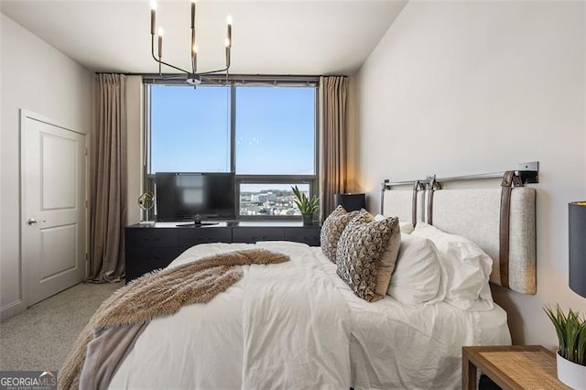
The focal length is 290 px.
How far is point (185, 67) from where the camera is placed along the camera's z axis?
151 inches

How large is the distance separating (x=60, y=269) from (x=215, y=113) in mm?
2751

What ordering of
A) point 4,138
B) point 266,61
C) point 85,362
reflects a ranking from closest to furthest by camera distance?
point 85,362, point 4,138, point 266,61

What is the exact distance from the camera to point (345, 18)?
2.75 metres

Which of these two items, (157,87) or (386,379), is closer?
(386,379)

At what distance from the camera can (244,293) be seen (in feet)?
4.62

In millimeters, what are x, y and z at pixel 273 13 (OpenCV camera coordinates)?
(-180, -1662, 2666)

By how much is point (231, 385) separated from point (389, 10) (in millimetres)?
3042

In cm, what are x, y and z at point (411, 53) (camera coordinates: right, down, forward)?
(100, -119, 246)

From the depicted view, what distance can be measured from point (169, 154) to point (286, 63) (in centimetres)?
206

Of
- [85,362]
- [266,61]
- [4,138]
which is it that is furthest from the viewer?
[266,61]

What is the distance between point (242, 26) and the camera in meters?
2.88

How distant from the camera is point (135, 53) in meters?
3.42

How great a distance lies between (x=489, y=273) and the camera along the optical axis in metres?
1.38

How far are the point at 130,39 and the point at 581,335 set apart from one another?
402cm

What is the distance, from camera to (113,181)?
3.88 m

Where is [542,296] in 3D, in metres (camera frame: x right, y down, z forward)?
(1.08, 0.44, 1.27)

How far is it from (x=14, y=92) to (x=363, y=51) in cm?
366

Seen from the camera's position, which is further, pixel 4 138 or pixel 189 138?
pixel 189 138

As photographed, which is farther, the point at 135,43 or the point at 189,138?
the point at 189,138

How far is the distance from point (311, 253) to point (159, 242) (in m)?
2.08

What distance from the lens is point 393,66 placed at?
9.31ft

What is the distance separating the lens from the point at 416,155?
7.83 feet
